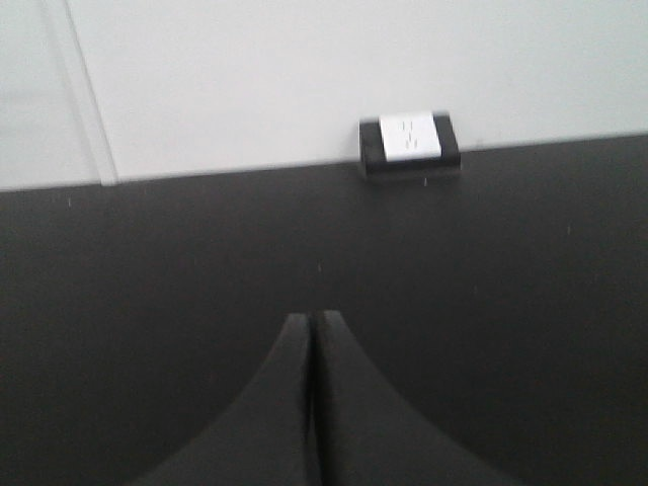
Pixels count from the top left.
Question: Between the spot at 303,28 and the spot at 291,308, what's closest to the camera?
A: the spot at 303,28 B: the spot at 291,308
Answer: B

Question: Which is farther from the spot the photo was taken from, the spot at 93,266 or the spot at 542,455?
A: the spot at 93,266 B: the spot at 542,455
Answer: A

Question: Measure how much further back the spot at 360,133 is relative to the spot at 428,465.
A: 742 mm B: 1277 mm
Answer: A

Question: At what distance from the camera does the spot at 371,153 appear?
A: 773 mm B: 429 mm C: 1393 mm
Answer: A

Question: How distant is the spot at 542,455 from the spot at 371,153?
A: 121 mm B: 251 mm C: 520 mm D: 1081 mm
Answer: C

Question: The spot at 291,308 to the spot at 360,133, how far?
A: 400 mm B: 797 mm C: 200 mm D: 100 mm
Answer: A

